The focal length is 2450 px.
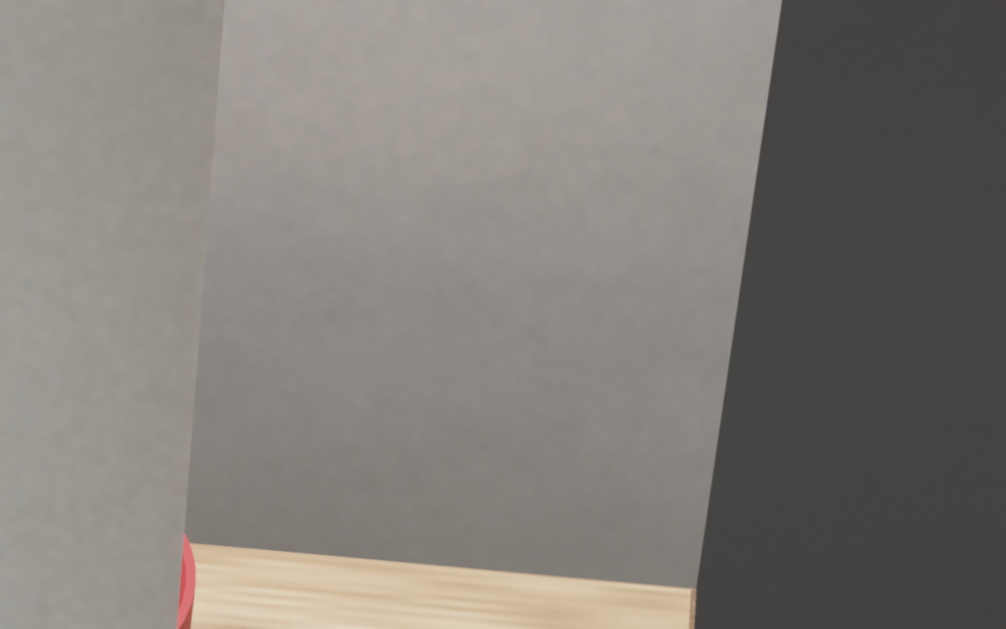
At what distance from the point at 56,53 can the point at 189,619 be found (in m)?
0.476

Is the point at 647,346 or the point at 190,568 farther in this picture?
the point at 647,346

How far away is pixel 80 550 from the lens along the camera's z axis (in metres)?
0.369

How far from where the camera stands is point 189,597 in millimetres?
749

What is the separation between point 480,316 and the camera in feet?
3.135

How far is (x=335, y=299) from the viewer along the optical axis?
956mm

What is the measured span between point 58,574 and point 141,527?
0.047 ft

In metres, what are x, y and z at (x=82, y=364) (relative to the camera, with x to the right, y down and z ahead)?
(-0.059, 0.007, 0.340)

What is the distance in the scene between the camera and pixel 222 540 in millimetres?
1096

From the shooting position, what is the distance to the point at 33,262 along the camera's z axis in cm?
32.3

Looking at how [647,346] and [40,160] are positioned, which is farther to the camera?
[647,346]

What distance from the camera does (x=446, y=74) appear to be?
2.802ft

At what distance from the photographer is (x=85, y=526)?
0.366m

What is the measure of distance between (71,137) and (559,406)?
693 millimetres

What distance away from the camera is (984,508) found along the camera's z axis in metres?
1.804

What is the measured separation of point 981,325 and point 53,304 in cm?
164.3

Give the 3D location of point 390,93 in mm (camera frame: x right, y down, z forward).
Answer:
(-40, -78, 864)

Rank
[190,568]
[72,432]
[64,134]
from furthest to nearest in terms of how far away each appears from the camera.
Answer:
[190,568], [72,432], [64,134]

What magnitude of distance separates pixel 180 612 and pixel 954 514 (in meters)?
1.140

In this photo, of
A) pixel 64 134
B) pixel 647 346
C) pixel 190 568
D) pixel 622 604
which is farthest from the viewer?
pixel 647 346

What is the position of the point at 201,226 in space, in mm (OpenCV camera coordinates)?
(-43, -12, 346)
